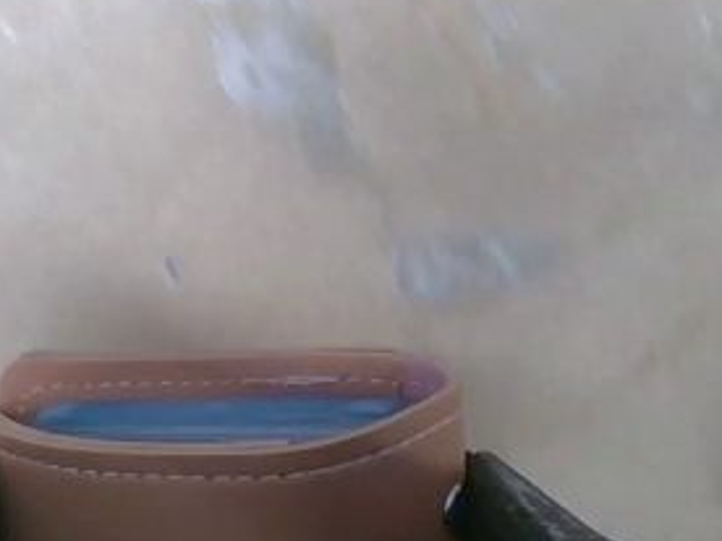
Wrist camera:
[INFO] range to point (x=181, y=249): 5.5 inches.
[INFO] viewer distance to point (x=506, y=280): 5.7 inches.
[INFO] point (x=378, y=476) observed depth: 4.8 inches.
